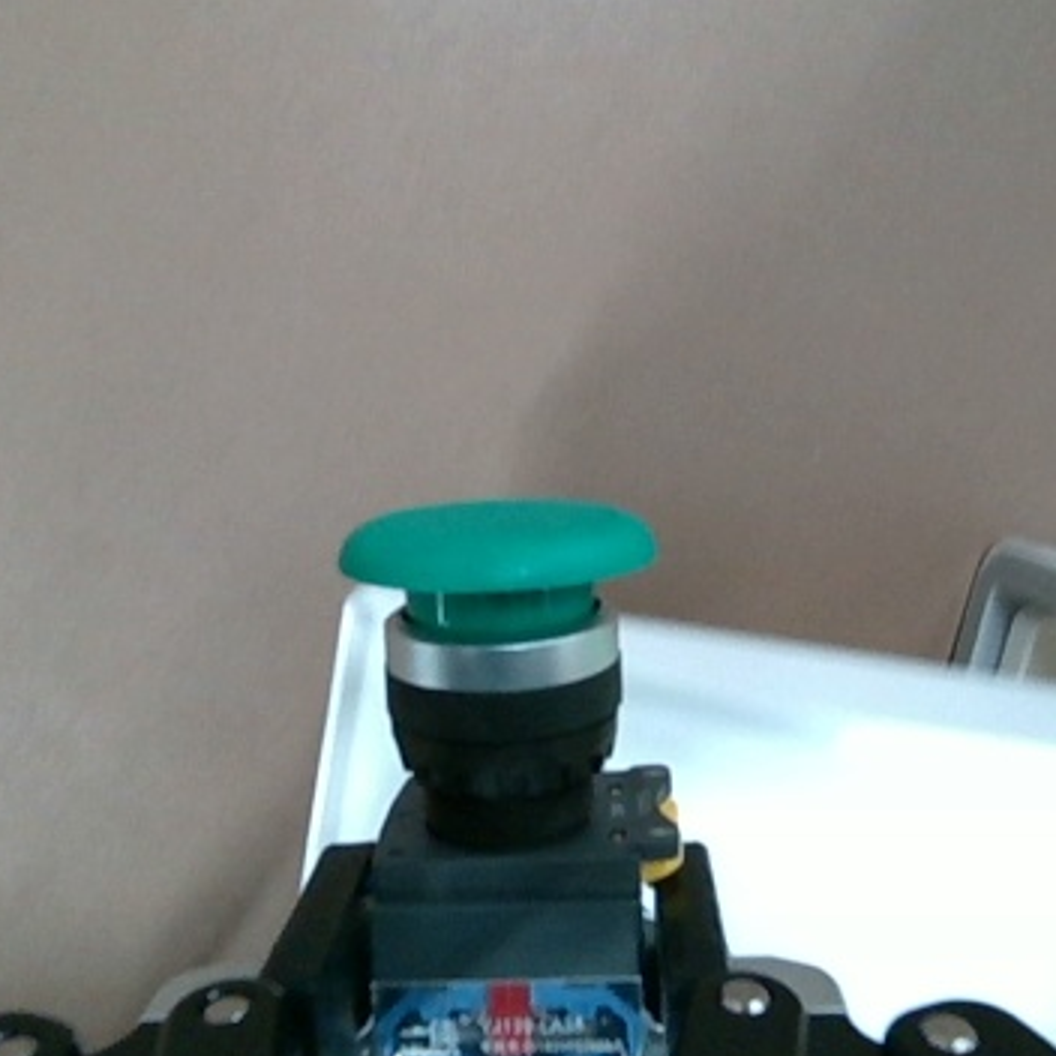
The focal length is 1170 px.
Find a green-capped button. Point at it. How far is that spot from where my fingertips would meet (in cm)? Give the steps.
Where the fingertips would meet: pixel (513, 901), depth ≈ 16.4 cm
Green-capped button: pixel (499, 571), depth ≈ 13.3 cm
Forward = object depth - fingertip depth = 13.3 - 16.4 = -3.1 cm
Right of the fingertips ≈ 0.1 cm
Down from the fingertips ≈ -4.9 cm
Distance = sqrt(forward^2 + right^2 + down^2) = sqrt((-3.1)^2 + 0.1^2 + (-4.9)^2) = 5.8 cm
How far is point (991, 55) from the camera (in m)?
0.298
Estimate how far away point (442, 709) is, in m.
0.134
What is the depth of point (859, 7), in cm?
29.4
